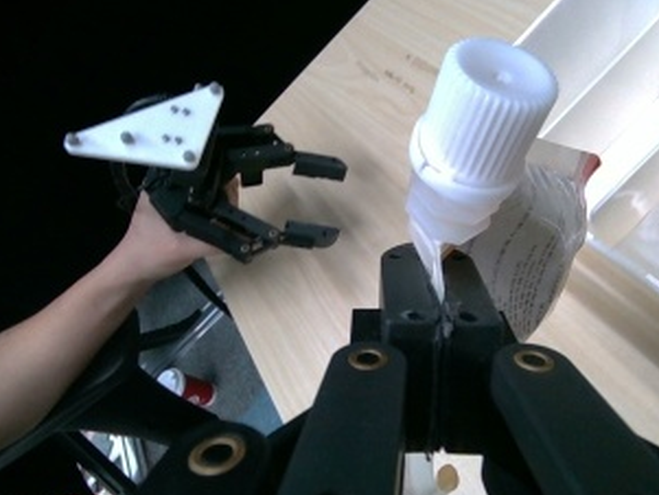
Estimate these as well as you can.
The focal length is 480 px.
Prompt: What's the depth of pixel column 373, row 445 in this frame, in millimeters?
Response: Somewhere near 53 mm.

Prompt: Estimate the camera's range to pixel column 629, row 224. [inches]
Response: I'd estimate 10.3 in.

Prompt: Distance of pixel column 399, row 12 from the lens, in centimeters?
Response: 48.7 cm.

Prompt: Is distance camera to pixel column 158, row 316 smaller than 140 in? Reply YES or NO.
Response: YES

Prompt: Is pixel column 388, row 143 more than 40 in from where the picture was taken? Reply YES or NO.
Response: NO

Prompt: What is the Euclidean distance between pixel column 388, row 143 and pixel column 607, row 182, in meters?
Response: About 0.188 m apart.

